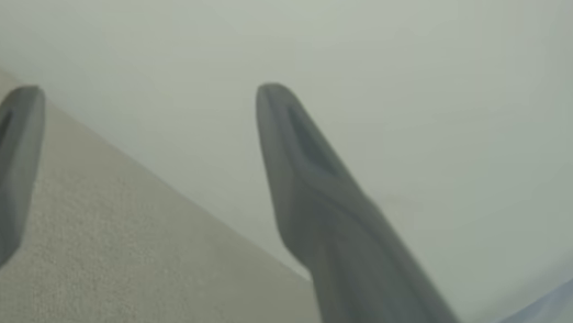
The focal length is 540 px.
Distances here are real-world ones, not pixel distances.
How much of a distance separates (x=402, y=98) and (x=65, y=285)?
612 millimetres

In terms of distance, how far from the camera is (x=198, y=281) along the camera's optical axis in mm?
465

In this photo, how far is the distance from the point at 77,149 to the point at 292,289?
1.049 ft

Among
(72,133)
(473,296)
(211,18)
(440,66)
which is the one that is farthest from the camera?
(473,296)

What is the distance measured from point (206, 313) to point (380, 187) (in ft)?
1.75

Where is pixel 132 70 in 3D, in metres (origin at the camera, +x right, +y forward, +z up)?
(-0.190, 0.644, 0.110)

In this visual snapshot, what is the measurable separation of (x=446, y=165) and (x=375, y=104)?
0.664 feet

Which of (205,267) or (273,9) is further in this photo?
(273,9)

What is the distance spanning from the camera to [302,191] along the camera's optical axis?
0.270 ft

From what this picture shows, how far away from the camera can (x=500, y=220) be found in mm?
1097

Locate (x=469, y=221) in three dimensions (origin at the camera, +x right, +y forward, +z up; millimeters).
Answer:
(315, 1069, -99)

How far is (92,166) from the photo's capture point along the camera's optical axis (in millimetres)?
439

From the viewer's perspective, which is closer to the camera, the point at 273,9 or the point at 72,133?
the point at 72,133

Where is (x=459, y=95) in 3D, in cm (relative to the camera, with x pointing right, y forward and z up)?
(25.3, 86.4, 10.2)

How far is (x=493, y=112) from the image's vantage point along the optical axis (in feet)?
3.00

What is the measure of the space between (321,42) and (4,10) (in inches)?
15.77

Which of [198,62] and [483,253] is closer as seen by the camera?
[198,62]

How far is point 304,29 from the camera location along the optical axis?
0.70m

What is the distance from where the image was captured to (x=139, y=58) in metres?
0.64

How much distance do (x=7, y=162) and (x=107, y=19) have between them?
1.844ft

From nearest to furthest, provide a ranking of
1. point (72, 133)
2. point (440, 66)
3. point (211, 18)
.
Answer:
point (72, 133) < point (211, 18) < point (440, 66)

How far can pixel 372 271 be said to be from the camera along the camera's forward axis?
0.07 metres

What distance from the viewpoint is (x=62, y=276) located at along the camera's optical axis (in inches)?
12.67
